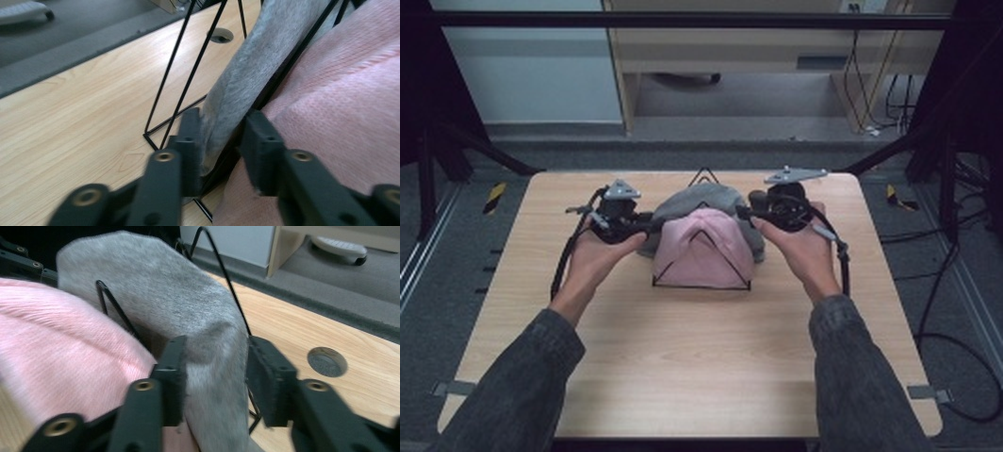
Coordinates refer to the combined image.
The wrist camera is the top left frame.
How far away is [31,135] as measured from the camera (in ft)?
0.766

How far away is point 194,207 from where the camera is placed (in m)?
0.197

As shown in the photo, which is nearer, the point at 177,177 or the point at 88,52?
the point at 177,177

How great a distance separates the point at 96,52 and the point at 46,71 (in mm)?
278

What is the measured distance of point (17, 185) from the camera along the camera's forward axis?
20.1cm

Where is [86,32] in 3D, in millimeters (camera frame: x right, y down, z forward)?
(-746, -529, 1330)

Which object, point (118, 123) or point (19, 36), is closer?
point (118, 123)

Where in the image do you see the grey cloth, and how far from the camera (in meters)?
[264, 60], 0.085 meters

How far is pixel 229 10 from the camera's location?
1.386ft

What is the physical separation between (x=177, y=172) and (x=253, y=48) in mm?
54

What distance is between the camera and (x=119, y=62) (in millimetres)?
314

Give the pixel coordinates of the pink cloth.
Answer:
[340,108]

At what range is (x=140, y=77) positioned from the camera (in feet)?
0.974

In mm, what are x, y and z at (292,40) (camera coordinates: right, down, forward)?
(47, -38, 106)

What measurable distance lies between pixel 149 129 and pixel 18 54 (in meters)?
1.404

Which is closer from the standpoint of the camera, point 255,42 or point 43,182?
point 255,42

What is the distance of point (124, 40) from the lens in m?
1.304

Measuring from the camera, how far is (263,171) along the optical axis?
0.250ft

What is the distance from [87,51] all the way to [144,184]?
139.4 centimetres
